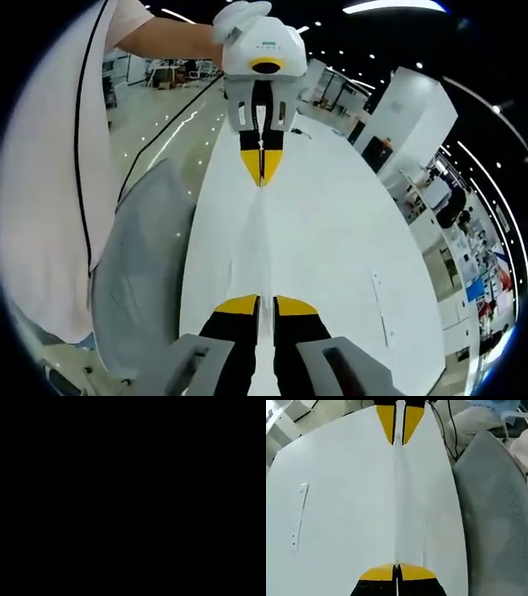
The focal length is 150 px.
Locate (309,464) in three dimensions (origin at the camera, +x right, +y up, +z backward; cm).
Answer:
(-43.0, 16.3, -63.0)

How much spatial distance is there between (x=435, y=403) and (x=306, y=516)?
41.89 inches

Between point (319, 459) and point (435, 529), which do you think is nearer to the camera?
point (435, 529)

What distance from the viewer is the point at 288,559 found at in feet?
1.46

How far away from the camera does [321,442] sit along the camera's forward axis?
682 millimetres

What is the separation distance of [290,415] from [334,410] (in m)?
1.79

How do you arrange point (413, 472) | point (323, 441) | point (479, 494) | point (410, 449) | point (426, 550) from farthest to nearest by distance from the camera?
1. point (323, 441)
2. point (410, 449)
3. point (413, 472)
4. point (426, 550)
5. point (479, 494)

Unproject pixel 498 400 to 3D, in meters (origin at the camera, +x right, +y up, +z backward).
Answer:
(0.584, 0.549, -0.563)

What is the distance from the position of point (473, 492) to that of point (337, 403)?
3365 mm

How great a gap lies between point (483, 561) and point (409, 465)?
0.35 metres

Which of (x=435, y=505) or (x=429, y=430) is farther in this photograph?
(x=429, y=430)

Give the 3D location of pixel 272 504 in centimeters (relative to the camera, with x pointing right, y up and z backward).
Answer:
(-70.7, -4.3, -62.0)

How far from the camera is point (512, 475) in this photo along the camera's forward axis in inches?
8.73

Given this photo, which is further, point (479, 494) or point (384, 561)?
point (384, 561)

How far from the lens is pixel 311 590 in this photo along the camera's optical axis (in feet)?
1.22

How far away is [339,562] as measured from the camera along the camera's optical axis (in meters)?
0.39

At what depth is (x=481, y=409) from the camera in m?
0.65

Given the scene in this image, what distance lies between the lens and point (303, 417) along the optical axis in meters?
3.04

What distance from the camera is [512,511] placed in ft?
0.74

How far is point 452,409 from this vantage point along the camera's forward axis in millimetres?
806

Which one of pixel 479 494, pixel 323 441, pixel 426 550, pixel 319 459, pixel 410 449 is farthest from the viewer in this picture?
pixel 323 441

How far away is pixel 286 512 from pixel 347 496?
36.1 cm

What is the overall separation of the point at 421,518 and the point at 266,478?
1.11m
